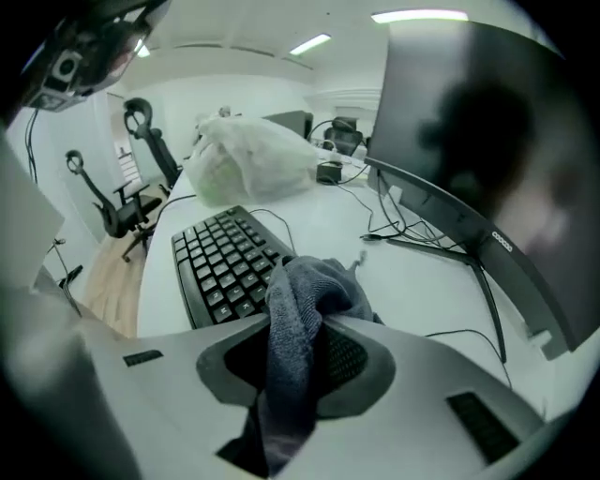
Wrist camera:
3D distance between the cloth at x=315, y=287 and the keyboard at x=220, y=268 - 11.2cm
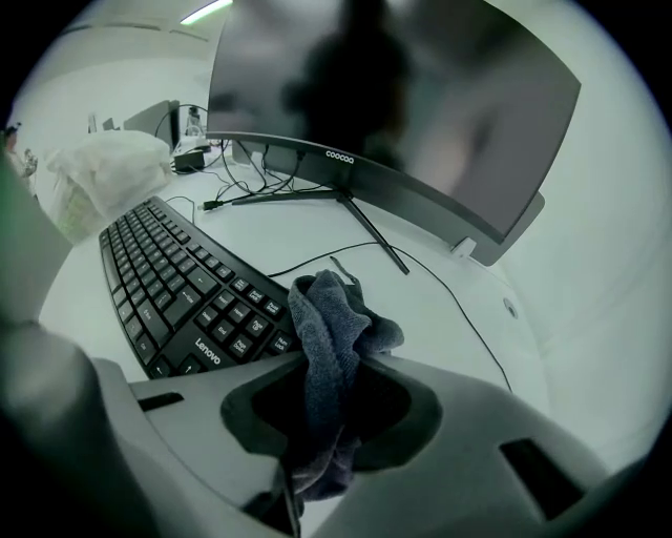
3D distance between pixel x=276, y=213 and the bunched dark cloth at x=333, y=316 - 22.1cm
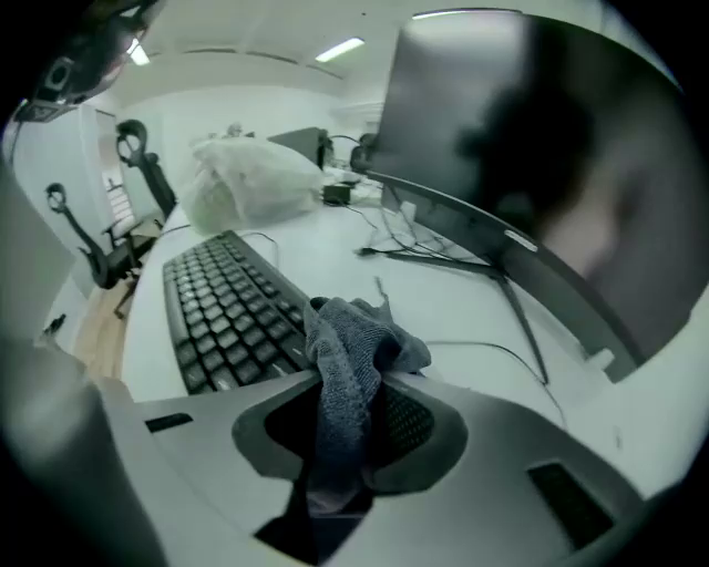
3D distance between the keyboard at x=227, y=305 and pixel x=409, y=400 - 17.2cm
